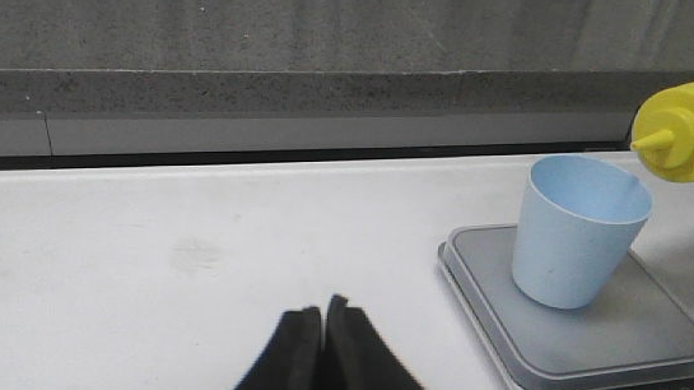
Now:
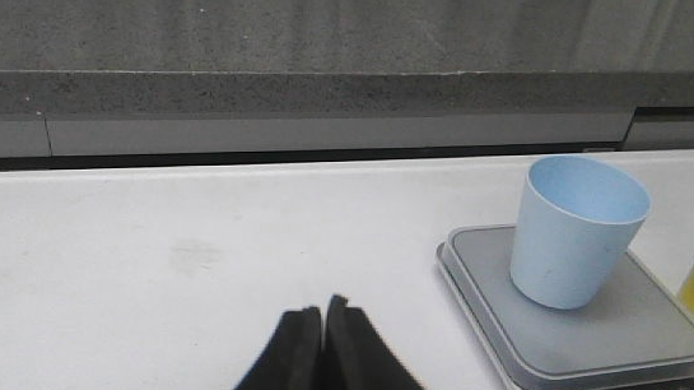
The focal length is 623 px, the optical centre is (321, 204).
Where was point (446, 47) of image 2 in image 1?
[447, 46]
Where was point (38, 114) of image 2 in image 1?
[39, 113]
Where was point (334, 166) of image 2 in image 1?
[335, 165]
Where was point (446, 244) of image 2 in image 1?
[447, 243]
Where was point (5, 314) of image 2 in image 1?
[5, 313]
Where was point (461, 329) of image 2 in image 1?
[462, 329]
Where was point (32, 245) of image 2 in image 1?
[32, 244]
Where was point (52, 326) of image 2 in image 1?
[53, 326]
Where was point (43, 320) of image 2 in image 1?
[44, 320]
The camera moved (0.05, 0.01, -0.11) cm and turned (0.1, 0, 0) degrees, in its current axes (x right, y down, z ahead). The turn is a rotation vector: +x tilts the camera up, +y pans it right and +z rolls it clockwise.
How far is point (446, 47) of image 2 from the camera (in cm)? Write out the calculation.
Match in image 1: (447, 46)
Lens distortion: small
Without the rotation = (447, 46) rotated by (-0.1, 0, 0) degrees = (447, 47)
Shift in x = 447 - 446 = 1 px, too small to triangulate
Estimated depth ≈ 63.1 cm
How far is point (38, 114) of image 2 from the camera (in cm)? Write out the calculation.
Match in image 1: (39, 113)
Lens distortion: small
Without the rotation = (39, 113) rotated by (-0.1, 0, 0) degrees = (39, 114)
Shift in x = 39 - 38 = 1 px, too small to triangulate
Estimated depth ≈ 53.8 cm
